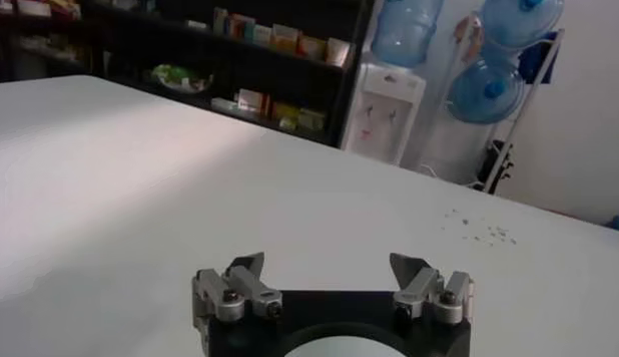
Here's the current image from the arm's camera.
Checking: how far is the point at x=73, y=300 from my camera right now (inches)? Tell me briefly.
9.9 inches from the camera.
Between the point at x=208, y=184 and the point at x=130, y=100, what's the distance (inches)? Tell me briefly.
About 14.7 inches.
which of the point at x=130, y=100 and the point at x=187, y=201 does the camera see from farther away
Tell me briefly.
I think the point at x=130, y=100.
How far does the point at x=21, y=93 lie from the point of view of this shot (inches)? Tell me briefly.
I'd estimate 23.6 inches.
Verify: the point at x=552, y=56 has smaller depth from the camera than the point at x=208, y=184.
No.
How far away does the point at x=384, y=114 sit from the point where this was shot (inches)? Tell me briefly.
I'd say 60.0 inches.
